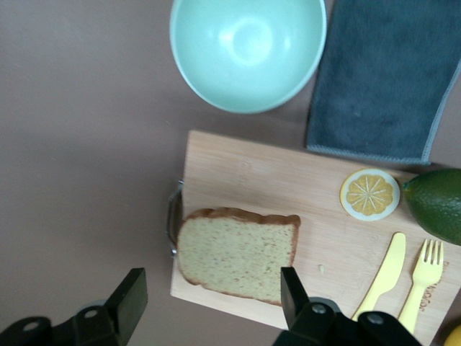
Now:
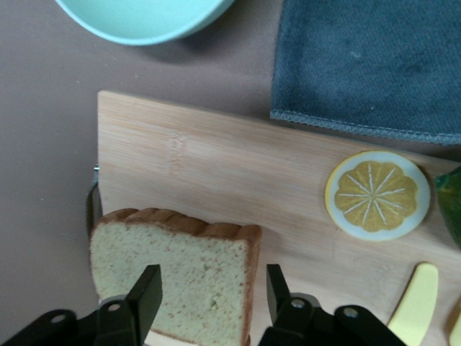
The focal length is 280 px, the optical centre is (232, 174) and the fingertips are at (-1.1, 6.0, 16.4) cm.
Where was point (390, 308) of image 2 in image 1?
[378, 262]
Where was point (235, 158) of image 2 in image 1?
[283, 173]
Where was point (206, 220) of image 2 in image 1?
[261, 214]
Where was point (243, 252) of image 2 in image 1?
[291, 232]
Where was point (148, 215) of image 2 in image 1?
[225, 212]
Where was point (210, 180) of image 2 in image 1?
[266, 187]
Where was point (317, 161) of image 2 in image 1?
[335, 174]
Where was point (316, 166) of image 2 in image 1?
[335, 178]
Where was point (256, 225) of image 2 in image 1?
[296, 215]
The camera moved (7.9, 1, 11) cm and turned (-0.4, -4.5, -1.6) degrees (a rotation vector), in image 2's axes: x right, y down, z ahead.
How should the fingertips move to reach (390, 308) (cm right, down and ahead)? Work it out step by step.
Same point in image 1: (378, 262)
Lens distortion: small
With the camera's turn undone = (378, 262) rotated by (0.4, 4.5, 1.6) degrees = (404, 268)
Parallax in y = 268 - 308 = -40 px
Pixels from centre = 268 - 174 = 94 px
Depth = (focal length * move down - pixels from centre * move ahead) / parallax = (280 * 1 - 94 * 11) / (-40) = (280 - 1034) / (-40) = -754 / (-40) = 18.9 cm
Right of the camera ≈ 10.9 cm
Down from the camera ≈ 9.2 cm
From the fingertips = (right, down, depth) - fingertips = (10.9, 9.2, 18.9) - (-1.1, 6.0, 16.4) = (12.0, 3.2, 2.5) cm
Between the fingers? no
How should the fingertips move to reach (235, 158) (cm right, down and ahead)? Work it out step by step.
Same point in image 1: (283, 173)
Lens distortion: small
With the camera's turn undone = (283, 173) rotated by (0.4, 4.5, 1.6) degrees = (306, 173)
Parallax in x = 306 - 235 = 71 px
Pixels from centre = 306 - 232 = 74 px
Depth = (focal length * move right - pixels from centre * move ahead) / parallax = (280 * 7.9 - 74 * 11) / 71 = (2212 - 814) / 71 = 1398 / 71 = 19.7 cm
Right of the camera = (x - centre x) * depth / focal length = (235 - 232) * 19.7 / 280 = 0.2 cm
Down from the camera = (y - centre y) * depth / focal length = (158 - 174) * 19.7 / 280 = -1.1 cm
From the fingertips = (right, down, depth) - fingertips = (0.2, -1.1, 19.7) - (-1.1, 6.0, 16.4) = (1.3, -7.1, 3.3) cm
Between the fingers? no
